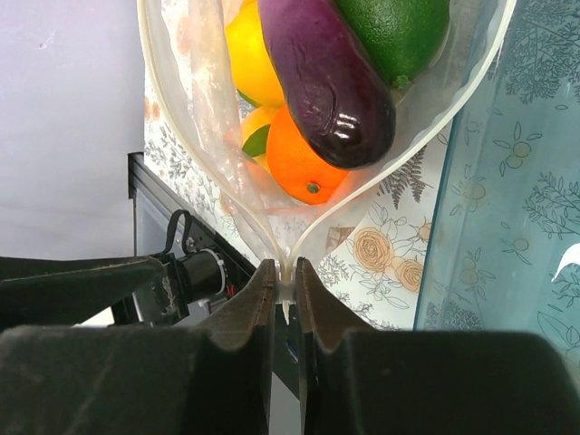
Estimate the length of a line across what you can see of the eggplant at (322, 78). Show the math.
True size ≈ 3.8 cm
Opposite edges: (284, 93), (369, 62)
Size in the image = √((369 − 284)² + (93 − 62)²) = 90 px
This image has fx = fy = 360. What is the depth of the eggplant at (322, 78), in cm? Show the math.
Depth = focal length × true size ÷ size in the image = 360 × 3.8 ÷ 90 = 15.2 cm
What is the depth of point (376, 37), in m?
0.16
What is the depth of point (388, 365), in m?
0.03
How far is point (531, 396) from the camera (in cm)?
3.0
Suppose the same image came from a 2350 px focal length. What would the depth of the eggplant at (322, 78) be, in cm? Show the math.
Depth = focal length × true size ÷ size in the image = 2350 × 3.8 ÷ 90 = 99.2 cm
